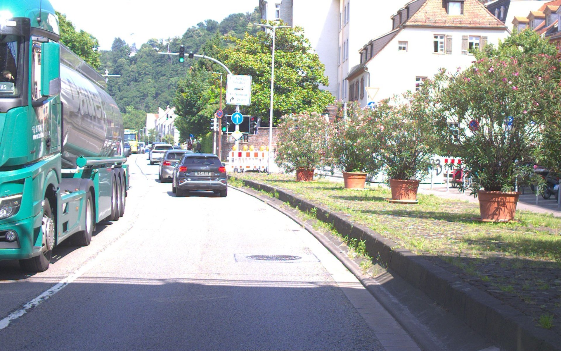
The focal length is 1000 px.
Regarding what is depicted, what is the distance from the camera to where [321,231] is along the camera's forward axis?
1996 cm

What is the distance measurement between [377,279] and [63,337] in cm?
502

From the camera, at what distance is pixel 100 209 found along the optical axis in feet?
57.4

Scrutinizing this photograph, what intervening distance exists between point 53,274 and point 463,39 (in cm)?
6049

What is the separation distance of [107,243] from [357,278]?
6.01 metres

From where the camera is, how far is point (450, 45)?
232ft

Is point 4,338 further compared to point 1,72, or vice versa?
point 1,72

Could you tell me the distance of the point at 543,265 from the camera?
1098 centimetres

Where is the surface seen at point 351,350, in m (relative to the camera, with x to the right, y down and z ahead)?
(0.58, 1.41, 8.00)

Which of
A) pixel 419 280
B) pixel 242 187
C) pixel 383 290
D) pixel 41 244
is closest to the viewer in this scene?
pixel 419 280

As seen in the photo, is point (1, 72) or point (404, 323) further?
point (1, 72)

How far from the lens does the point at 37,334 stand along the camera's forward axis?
28.7 ft

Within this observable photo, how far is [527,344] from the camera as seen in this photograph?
21.5ft

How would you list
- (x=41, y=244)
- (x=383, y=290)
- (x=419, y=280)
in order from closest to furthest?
1. (x=419, y=280)
2. (x=383, y=290)
3. (x=41, y=244)

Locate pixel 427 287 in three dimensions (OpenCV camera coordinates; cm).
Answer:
(153, 118, 1031)

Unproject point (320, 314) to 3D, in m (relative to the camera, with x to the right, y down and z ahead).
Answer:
(0.42, 1.40, 9.93)

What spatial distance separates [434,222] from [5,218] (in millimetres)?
8568

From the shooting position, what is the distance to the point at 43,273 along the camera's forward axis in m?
13.3

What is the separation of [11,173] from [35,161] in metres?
0.31

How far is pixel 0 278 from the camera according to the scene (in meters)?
12.7

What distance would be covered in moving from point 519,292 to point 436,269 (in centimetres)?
200

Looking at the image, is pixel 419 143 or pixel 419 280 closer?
pixel 419 280

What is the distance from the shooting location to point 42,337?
28.2 ft
